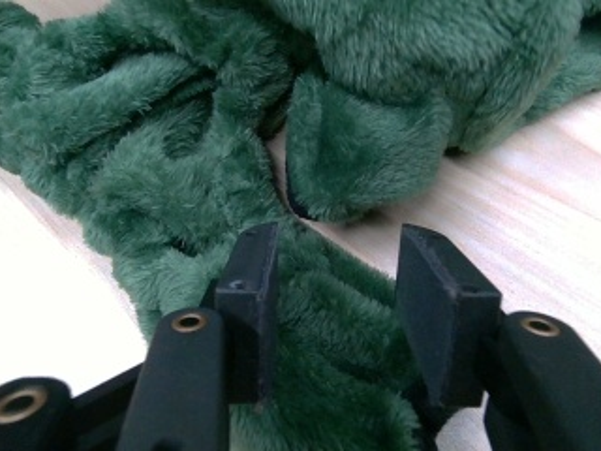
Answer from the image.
- Depth reading at pixel (370, 329)?
a) 5 cm
b) 9 cm
c) 16 cm
- b) 9 cm
- Depth reading at pixel (277, 49)?
a) 59 cm
b) 128 cm
c) 12 cm
d) 27 cm
- c) 12 cm
- Depth reading at pixel (277, 359)?
a) 15 cm
b) 27 cm
c) 8 cm
d) 5 cm
- c) 8 cm
- Depth reading at pixel (211, 53)?
a) 13 cm
b) 8 cm
- a) 13 cm
- Depth reading at pixel (355, 46)?
a) 22 cm
b) 10 cm
- b) 10 cm
- Depth reading at pixel (331, 352)?
a) 5 cm
b) 10 cm
- b) 10 cm
